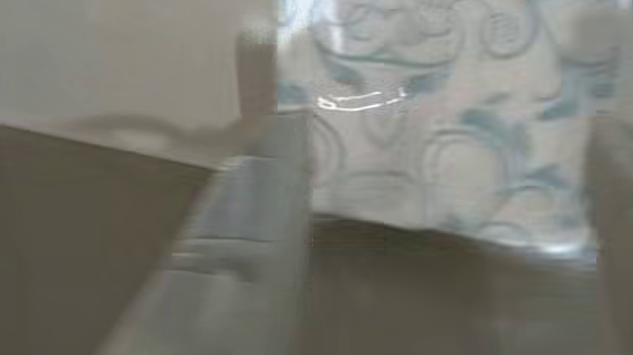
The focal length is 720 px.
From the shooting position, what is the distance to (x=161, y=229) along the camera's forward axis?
0.258m

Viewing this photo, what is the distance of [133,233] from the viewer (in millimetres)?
255

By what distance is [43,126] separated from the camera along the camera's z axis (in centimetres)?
32.0

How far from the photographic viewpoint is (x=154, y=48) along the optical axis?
11.10 inches

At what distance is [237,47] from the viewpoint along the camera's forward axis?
0.883 ft

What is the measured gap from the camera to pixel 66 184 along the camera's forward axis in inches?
11.20
